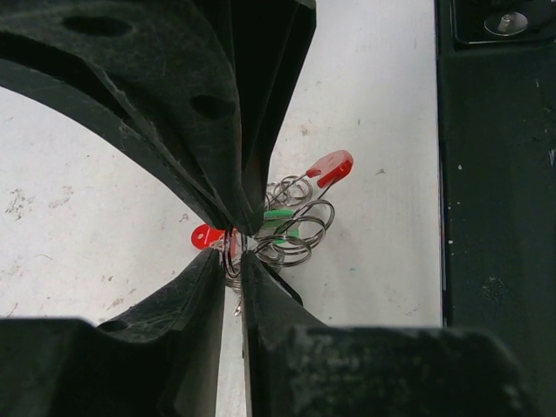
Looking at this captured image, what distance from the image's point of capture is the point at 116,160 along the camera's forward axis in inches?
12.92

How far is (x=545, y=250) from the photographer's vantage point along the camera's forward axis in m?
0.233

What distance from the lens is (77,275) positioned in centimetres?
27.5

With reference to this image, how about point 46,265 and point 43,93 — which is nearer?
point 43,93

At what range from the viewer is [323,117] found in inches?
12.35

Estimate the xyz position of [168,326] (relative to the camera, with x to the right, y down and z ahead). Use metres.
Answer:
(-0.021, 0.023, 0.072)

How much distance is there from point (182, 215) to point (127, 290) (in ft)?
0.226

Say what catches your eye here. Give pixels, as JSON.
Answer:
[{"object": "keyring", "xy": [301, 234]}, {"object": "green key", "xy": [278, 215]}]

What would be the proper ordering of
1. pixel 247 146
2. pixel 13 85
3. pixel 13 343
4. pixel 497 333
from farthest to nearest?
pixel 497 333 > pixel 247 146 > pixel 13 85 > pixel 13 343

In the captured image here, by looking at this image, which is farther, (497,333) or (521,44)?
(521,44)

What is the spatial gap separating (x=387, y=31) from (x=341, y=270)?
23.4 centimetres

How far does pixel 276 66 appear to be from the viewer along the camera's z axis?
0.104 metres

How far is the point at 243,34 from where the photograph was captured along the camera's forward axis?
9.4 centimetres

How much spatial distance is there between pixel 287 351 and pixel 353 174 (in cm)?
25.9

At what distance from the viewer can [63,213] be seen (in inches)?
12.12

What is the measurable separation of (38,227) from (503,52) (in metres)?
0.406

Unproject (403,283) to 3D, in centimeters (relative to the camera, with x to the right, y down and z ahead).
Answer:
(7.6, 4.6, 23.7)

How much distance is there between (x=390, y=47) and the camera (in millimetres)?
342
